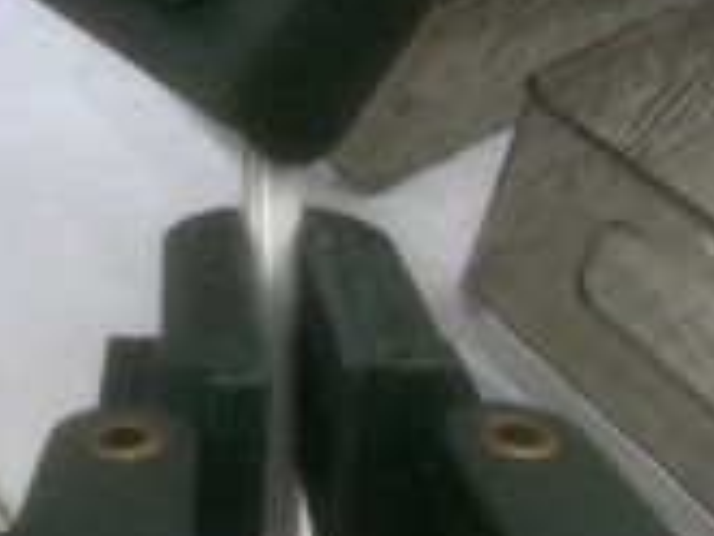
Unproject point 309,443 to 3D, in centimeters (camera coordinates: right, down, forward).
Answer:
(-0.5, 1.6, 8.8)

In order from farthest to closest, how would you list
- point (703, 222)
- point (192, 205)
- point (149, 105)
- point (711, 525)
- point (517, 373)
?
point (149, 105) → point (192, 205) → point (517, 373) → point (711, 525) → point (703, 222)

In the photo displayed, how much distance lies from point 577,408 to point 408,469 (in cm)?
19.9

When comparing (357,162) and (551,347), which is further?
(357,162)

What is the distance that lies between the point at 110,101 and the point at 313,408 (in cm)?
26.1

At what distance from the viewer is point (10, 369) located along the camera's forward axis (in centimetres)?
24.9

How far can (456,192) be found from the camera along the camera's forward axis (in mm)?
318

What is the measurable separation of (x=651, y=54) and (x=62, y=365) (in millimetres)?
184

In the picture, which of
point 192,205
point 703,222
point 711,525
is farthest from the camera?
point 192,205

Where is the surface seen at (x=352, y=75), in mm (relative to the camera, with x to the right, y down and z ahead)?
(-1, -20, 100)

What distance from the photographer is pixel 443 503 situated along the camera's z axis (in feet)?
0.234

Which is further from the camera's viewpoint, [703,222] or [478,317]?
[478,317]

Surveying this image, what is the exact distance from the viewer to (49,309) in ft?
0.865

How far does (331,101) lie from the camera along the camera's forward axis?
0.100 meters

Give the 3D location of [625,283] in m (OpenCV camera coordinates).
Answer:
(0.077, 0.004, 0.298)

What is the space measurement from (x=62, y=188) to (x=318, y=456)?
233 millimetres

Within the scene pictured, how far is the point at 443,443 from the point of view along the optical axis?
72mm

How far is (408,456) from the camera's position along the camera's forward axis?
7.8cm

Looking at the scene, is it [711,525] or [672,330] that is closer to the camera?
[711,525]

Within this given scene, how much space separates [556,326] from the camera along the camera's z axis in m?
0.264

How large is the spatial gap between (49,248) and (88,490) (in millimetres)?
229

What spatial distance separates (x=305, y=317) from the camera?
8.9 cm

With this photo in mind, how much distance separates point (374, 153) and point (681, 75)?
95 millimetres
